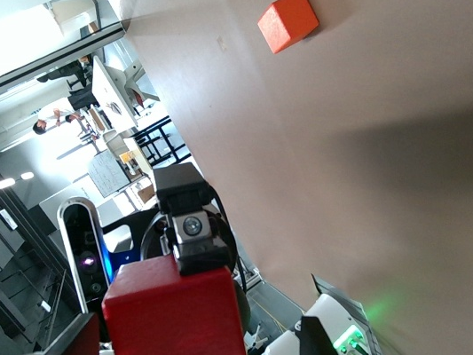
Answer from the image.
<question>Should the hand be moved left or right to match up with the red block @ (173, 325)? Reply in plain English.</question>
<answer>I'd say left.</answer>
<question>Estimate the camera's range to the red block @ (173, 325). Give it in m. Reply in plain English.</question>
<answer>0.15 m or so.</answer>
